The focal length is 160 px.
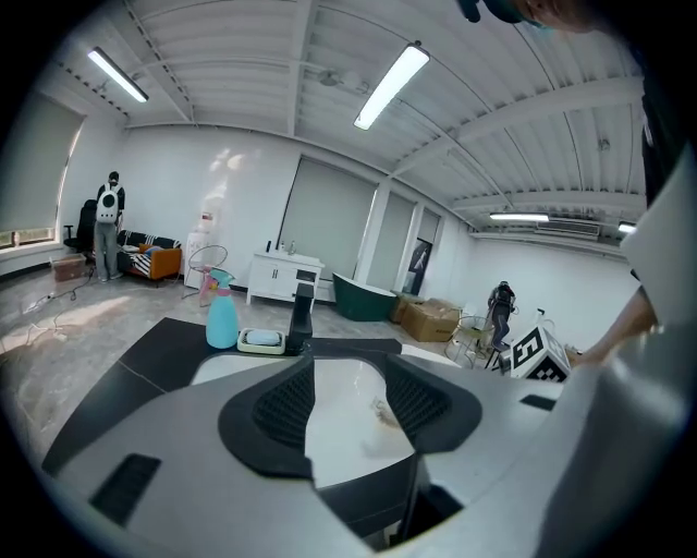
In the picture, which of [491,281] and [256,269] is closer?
[256,269]

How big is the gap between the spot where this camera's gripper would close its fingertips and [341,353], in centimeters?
39.0

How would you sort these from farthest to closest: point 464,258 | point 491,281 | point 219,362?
1. point 464,258
2. point 491,281
3. point 219,362

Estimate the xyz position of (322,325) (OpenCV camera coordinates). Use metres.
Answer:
(-0.356, 0.653, 2.192)

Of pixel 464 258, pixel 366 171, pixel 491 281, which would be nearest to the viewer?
pixel 366 171

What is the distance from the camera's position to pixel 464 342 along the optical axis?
2.58 meters

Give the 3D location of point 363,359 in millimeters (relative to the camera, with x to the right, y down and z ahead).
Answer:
(43, 242, 457)

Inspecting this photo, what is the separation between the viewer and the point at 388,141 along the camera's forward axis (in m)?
2.04

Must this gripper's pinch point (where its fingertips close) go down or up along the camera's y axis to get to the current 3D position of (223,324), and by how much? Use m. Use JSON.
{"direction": "down", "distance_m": 0.053}

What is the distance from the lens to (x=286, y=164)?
228.4 cm

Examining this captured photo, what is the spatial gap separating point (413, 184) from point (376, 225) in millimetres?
1117

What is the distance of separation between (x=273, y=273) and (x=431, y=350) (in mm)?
2527

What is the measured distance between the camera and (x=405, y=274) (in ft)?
11.43

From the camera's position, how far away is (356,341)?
543mm

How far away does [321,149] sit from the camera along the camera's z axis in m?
2.40

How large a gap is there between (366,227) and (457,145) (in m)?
2.02

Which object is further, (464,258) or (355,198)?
(464,258)

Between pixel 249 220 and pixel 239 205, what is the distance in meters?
0.31

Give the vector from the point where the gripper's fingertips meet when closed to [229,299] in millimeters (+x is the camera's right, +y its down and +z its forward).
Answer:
(-285, -4, 220)

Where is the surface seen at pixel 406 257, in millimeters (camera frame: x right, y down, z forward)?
(1254, -438, 3421)

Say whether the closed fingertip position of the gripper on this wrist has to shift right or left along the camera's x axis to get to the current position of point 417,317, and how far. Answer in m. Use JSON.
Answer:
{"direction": "right", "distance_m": 1.109}

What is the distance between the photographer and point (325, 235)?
2.88 meters

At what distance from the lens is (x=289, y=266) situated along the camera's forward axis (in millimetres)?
2211

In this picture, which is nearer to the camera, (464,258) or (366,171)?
(366,171)

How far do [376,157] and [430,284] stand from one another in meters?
2.98

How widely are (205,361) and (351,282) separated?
218.8 centimetres

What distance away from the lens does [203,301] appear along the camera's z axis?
1.73m
